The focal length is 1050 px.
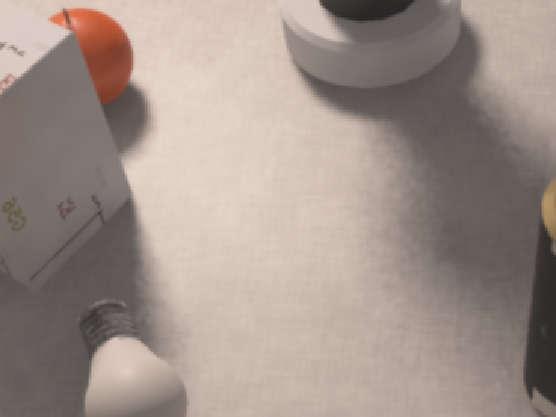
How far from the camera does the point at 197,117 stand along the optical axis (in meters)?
0.638

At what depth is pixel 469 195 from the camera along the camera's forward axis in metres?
0.573

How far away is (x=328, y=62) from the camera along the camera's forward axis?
625mm

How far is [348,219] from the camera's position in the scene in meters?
0.573

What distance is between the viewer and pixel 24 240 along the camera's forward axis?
0.544 meters

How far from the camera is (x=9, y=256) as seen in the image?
21.69 inches

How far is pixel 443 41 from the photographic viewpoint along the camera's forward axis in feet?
2.057

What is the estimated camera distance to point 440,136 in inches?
23.76

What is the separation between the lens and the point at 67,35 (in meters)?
0.510

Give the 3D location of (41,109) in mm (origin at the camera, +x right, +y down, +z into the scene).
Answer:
(-114, -48, 515)
